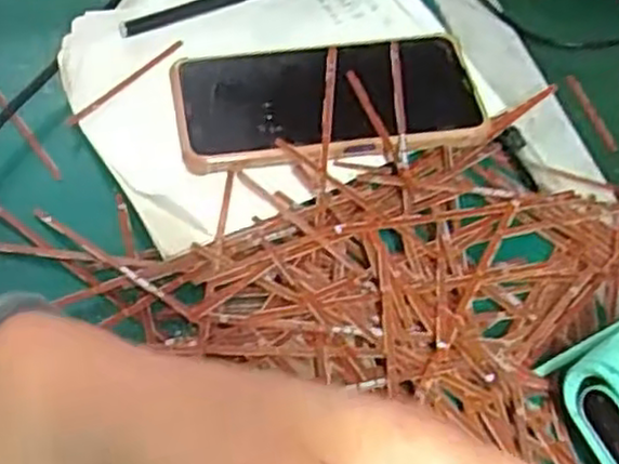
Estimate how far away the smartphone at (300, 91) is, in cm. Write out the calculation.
Opposite edges: (176, 121), (474, 87)
Real span across the view ~ 16.1 cm
Apparent span = sqrt((474 - 176)**2 + (121 - 87)**2) = 300 px
Focal length ~ 780 px
Distance from the camera = focal length * real span / apparent span = 780 * 16.1 / 300 = 41.9 cm
